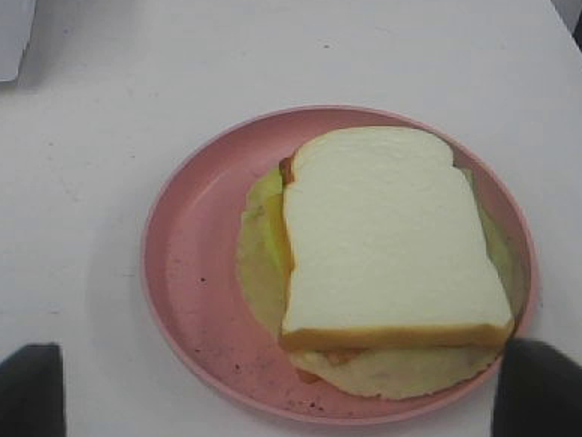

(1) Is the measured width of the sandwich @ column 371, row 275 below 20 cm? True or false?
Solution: True
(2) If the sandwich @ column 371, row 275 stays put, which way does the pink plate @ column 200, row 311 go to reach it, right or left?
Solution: right
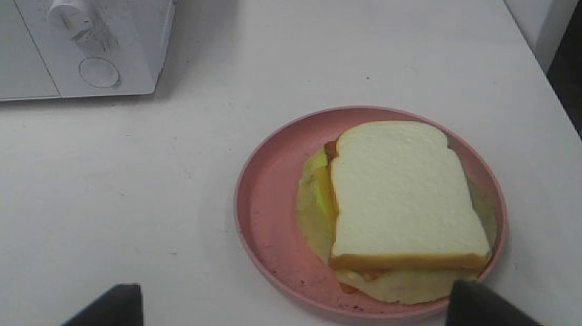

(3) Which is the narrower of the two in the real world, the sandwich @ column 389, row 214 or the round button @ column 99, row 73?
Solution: round button
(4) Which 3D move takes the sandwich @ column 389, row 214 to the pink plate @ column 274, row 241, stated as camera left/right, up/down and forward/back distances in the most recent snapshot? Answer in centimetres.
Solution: left: 8.2, down: 2.4 and forward: 4.0
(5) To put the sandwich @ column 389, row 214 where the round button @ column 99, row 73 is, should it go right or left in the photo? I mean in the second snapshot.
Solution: left
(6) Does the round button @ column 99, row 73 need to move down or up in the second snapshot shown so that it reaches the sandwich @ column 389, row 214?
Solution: down
